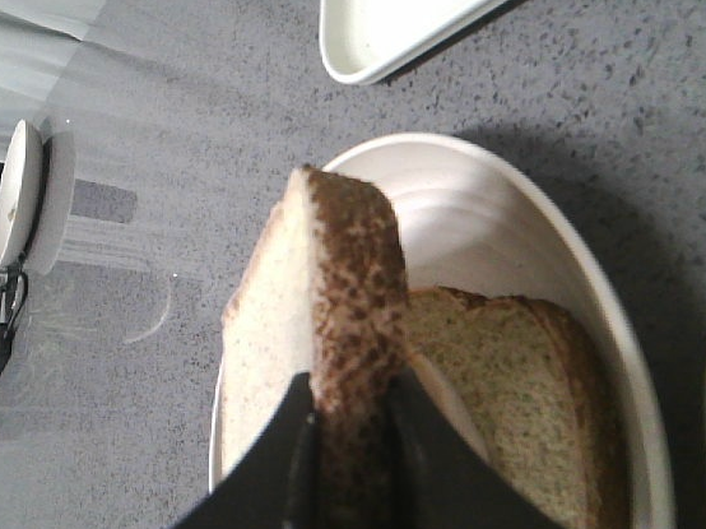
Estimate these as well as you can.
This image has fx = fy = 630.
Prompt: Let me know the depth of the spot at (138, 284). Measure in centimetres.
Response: The spot at (138, 284) appears at a camera distance of 45.9 cm.

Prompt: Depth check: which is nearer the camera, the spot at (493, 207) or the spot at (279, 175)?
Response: Checking the spot at (493, 207) against the spot at (279, 175), the one with less depth is the spot at (493, 207).

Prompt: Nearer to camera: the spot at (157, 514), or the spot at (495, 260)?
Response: Looking at the spot at (157, 514) and the spot at (495, 260), what sits nearer the lens is the spot at (495, 260).

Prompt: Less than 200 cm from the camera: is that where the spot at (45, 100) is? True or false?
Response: True.

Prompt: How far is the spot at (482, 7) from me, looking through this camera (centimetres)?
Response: Relative to the camera, the spot at (482, 7) sits at a depth of 20.0 cm.

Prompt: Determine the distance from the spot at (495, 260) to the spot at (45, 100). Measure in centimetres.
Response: In the real scene, the spot at (495, 260) and the spot at (45, 100) are separated by 95.0 cm, point to point.

